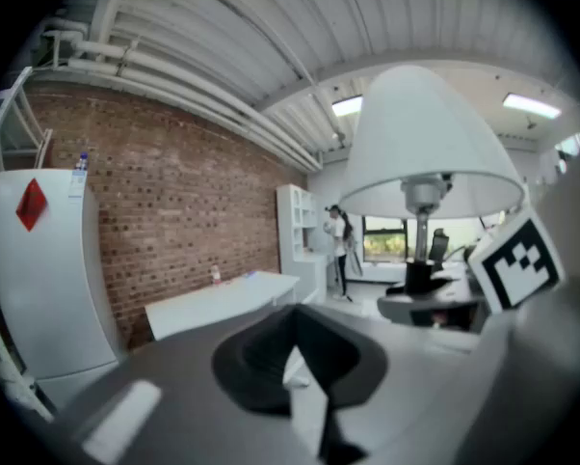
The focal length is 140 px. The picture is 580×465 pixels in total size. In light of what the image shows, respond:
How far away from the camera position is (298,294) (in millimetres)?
2096

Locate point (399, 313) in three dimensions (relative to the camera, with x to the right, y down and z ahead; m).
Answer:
(0.114, 0.085, 0.118)

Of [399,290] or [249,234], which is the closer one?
[399,290]

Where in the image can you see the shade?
[427,141]

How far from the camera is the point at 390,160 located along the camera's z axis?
85mm

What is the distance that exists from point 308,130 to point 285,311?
2819mm

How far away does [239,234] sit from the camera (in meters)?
1.71

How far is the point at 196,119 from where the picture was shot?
1.18m

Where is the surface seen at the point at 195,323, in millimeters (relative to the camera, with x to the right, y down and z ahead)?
(-539, 516, 661)

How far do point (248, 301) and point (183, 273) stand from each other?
70.2 cm

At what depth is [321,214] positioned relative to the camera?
10.331 ft

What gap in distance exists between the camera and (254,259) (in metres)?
1.89

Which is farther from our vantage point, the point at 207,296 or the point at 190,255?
the point at 190,255

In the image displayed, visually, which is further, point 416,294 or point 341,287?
point 341,287

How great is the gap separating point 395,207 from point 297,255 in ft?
6.87

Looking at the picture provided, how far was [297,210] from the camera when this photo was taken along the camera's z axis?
2292 mm

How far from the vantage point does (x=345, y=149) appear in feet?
9.10

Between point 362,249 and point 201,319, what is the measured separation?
309.1cm
